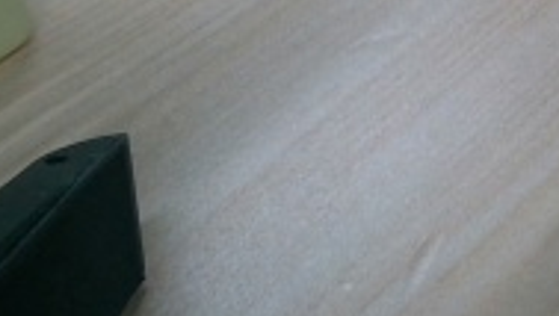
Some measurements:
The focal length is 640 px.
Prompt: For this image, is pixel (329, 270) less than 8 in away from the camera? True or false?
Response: true

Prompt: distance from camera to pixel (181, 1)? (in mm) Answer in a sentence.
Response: Seen from the camera, pixel (181, 1) lies at a depth of 129 mm.

